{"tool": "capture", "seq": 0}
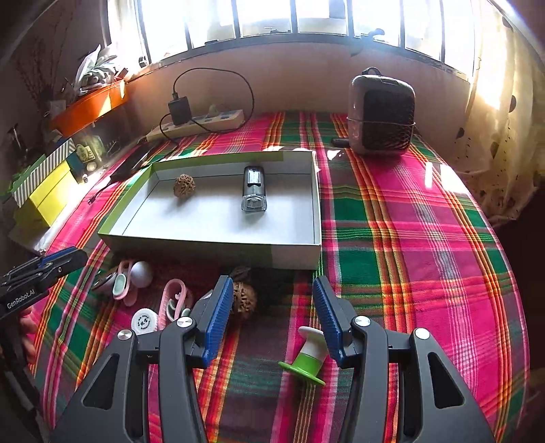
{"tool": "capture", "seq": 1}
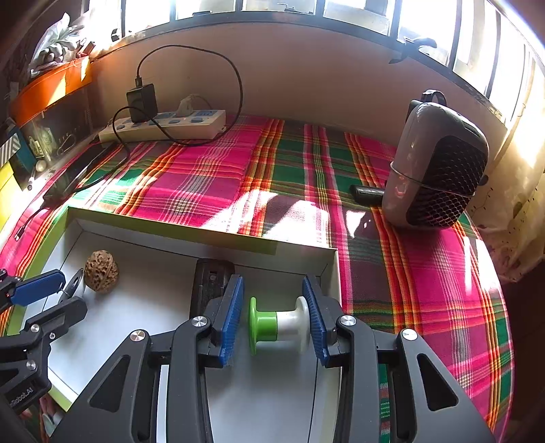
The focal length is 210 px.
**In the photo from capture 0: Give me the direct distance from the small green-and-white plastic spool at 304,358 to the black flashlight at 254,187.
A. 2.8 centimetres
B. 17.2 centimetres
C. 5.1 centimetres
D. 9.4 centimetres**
B

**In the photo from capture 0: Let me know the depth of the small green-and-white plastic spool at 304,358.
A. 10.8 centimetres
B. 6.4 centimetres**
A

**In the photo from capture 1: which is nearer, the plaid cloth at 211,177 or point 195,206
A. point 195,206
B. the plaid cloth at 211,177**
A

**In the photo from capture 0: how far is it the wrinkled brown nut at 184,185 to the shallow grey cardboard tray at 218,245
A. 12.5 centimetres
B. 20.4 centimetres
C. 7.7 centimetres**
A

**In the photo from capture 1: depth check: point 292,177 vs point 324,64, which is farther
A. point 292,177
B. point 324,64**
B

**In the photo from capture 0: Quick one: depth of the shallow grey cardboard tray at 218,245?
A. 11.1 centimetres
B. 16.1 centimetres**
B

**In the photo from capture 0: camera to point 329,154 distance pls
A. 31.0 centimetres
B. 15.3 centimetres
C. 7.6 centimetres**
A

